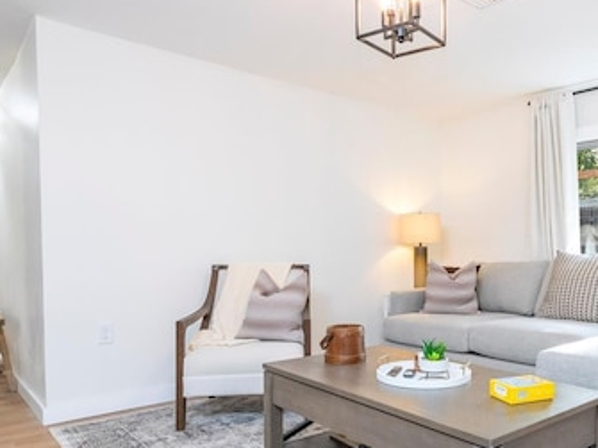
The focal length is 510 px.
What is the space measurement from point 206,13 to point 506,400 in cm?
247

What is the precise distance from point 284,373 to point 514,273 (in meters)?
2.16

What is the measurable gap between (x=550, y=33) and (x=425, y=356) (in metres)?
2.12

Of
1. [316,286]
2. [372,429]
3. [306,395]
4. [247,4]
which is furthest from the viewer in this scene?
[316,286]

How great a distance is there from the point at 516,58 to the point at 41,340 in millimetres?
3292

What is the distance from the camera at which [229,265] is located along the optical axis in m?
3.49

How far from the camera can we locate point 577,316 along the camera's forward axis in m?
2.85

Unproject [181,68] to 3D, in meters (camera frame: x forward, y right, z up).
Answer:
(3.57, -0.69, 0.96)

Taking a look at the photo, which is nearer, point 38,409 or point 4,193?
point 38,409

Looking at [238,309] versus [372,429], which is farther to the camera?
[238,309]

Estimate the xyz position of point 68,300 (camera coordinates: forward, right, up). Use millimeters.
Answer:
(3141, -1234, -448)

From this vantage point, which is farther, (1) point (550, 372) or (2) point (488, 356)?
(2) point (488, 356)

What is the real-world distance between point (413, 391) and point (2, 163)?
3.88 metres

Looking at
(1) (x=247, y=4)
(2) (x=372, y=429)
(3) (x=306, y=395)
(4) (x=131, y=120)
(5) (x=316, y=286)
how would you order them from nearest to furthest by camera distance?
(2) (x=372, y=429), (3) (x=306, y=395), (1) (x=247, y=4), (4) (x=131, y=120), (5) (x=316, y=286)

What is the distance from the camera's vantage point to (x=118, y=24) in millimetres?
3176

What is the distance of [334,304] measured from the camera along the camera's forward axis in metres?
4.07

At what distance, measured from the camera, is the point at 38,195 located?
3172 millimetres

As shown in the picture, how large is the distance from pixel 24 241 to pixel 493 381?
122 inches

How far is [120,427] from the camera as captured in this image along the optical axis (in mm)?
2898

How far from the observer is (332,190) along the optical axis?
13.6 feet

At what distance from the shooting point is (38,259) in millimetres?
3185

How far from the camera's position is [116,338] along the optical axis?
3251 mm

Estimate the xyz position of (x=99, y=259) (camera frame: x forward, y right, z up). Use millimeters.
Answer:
(3237, -1104, -226)
